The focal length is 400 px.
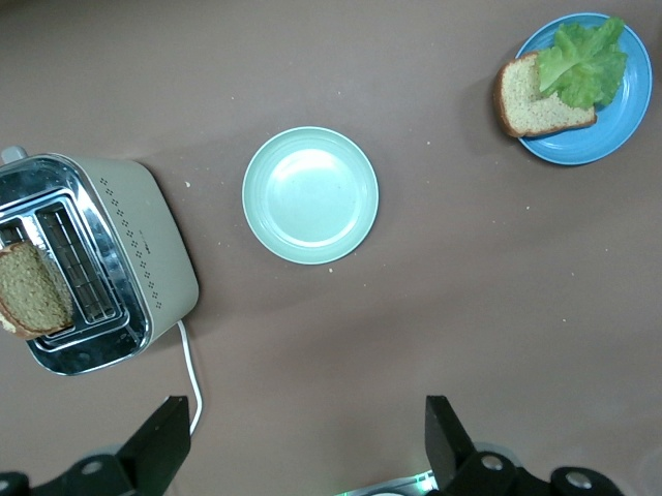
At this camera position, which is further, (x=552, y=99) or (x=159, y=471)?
(x=552, y=99)

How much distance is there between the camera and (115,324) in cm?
45.8

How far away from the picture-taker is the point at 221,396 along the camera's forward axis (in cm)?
67.1

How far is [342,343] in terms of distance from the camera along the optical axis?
64.9cm

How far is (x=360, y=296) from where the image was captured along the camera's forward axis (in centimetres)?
63.4

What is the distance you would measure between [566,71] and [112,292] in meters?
0.625

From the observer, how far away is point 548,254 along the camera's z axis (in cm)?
61.6

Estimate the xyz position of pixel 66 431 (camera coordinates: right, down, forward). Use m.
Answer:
(-0.464, 0.310, 0.688)

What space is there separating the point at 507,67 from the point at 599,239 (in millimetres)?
298

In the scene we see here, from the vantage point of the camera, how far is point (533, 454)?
2.225ft

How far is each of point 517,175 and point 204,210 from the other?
1.563ft

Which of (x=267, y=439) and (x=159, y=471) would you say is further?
(x=267, y=439)

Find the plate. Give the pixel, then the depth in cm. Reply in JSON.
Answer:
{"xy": [621, 129], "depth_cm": 56.5}

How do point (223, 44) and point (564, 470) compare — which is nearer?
point (564, 470)

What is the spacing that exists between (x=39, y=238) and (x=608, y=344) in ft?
2.663

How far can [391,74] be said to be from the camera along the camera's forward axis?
574 millimetres

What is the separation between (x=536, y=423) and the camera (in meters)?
0.668

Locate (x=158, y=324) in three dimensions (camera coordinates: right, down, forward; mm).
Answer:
(-213, 88, 485)
